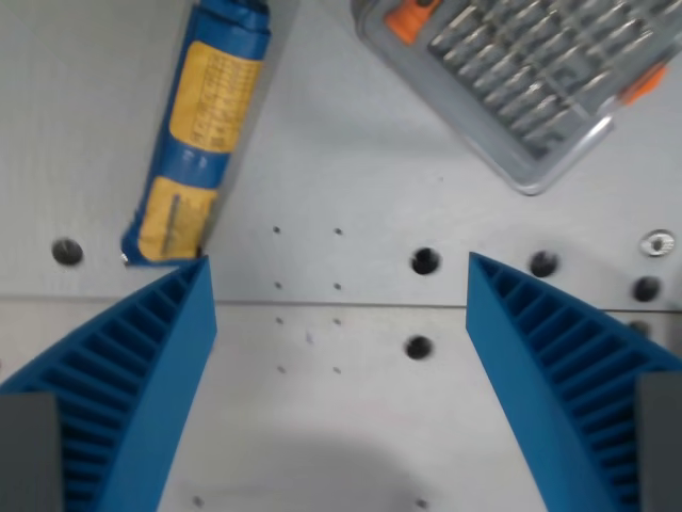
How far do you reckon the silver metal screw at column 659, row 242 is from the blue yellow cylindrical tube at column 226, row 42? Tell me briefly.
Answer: Close to 26.9 cm.
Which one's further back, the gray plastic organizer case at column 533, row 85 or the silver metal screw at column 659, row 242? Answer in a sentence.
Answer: I think the silver metal screw.
